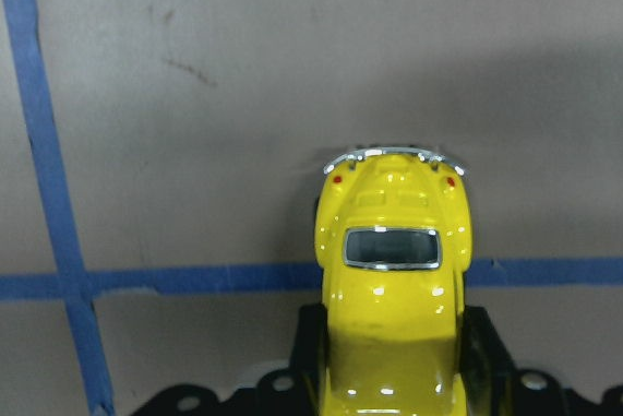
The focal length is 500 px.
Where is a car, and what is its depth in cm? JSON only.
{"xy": [394, 238], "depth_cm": 13.6}
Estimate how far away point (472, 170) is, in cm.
15.4
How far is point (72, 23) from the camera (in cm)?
15.1
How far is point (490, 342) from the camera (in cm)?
13.2
